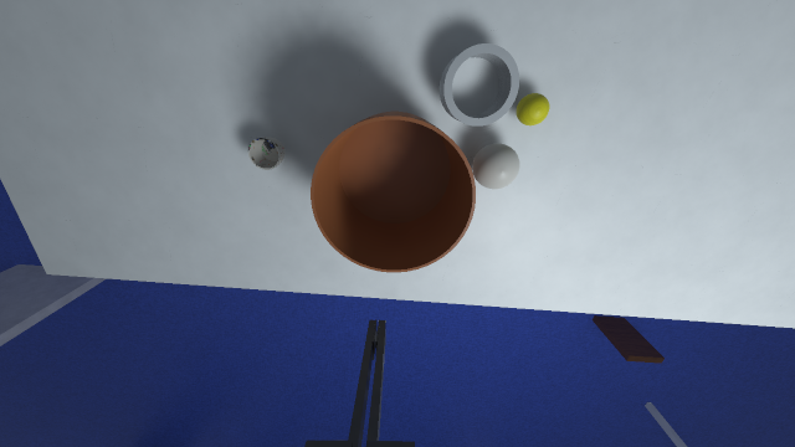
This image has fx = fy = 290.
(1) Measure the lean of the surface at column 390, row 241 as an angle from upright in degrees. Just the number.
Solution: 1
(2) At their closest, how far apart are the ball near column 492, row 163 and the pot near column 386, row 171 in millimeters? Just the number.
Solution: 24
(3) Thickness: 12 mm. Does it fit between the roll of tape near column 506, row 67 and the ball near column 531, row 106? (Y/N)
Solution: Y
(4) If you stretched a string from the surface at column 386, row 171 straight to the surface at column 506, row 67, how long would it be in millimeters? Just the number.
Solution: 215
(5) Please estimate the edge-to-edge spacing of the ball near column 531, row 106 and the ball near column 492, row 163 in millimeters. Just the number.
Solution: 36
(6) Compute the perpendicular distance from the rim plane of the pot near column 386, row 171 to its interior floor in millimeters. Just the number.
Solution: 140
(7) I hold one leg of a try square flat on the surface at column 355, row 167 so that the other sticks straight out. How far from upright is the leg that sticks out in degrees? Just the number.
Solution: 0
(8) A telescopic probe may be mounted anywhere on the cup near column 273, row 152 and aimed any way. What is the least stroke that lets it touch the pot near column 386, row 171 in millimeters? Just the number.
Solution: 77
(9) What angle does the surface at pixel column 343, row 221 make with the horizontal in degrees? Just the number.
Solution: 89
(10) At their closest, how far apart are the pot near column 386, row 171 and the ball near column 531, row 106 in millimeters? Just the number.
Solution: 102
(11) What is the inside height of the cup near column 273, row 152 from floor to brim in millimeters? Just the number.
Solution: 31
